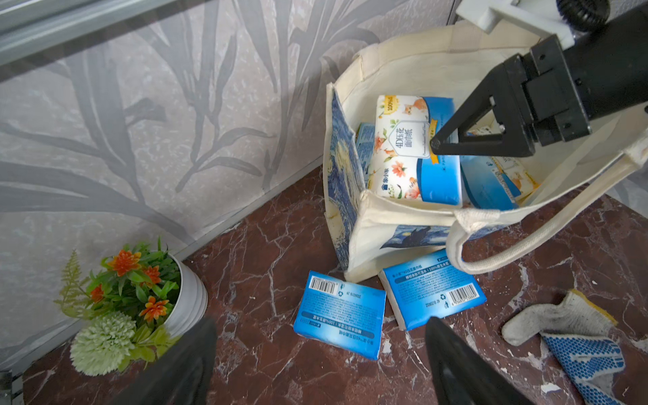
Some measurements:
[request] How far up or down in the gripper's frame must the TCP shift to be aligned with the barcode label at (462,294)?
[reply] Go 19.0 cm down.
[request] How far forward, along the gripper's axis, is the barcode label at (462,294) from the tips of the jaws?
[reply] Approximately 18.9 cm.
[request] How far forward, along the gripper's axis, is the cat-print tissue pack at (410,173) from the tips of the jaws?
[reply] Approximately 15.8 cm.
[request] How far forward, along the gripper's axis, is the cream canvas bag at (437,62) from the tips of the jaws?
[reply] Approximately 34.3 cm.
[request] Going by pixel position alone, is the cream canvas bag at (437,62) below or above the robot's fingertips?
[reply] The cream canvas bag at (437,62) appears above the robot's fingertips in the picture.
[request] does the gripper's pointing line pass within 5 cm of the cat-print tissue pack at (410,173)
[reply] no
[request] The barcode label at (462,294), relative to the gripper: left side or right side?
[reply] Pretty sure it's right.
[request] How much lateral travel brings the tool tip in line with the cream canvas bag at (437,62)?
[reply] 17.9 cm right or so.
